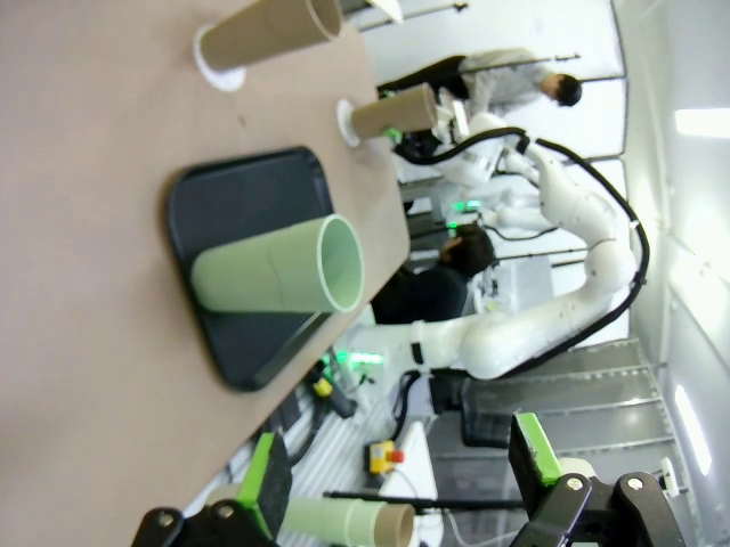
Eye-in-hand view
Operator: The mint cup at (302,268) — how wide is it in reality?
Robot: Approximately 3 in.
